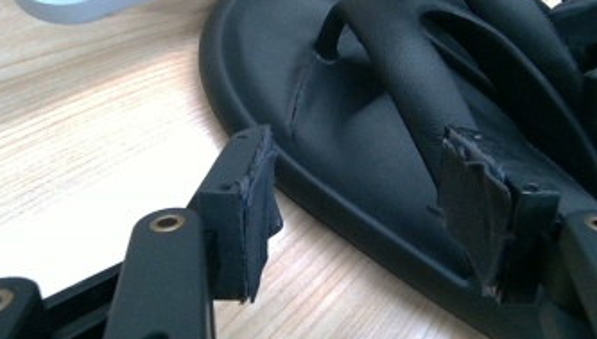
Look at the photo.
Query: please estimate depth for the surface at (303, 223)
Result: 174 mm
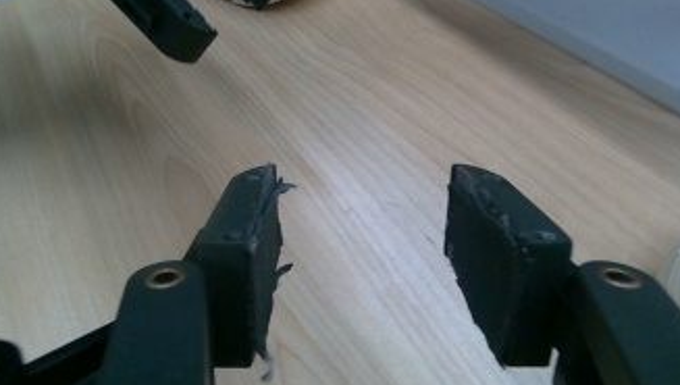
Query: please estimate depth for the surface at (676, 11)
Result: 254 mm
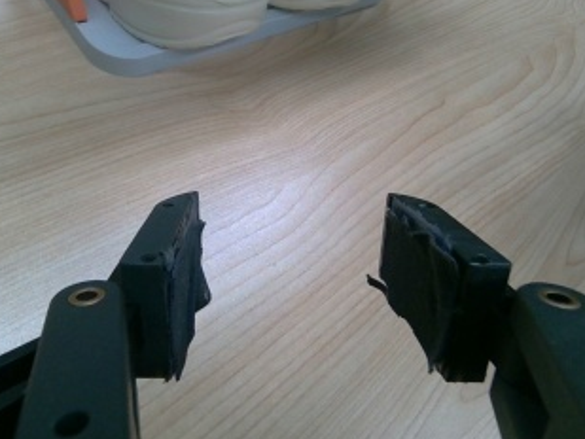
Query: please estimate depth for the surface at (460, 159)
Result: 275 mm
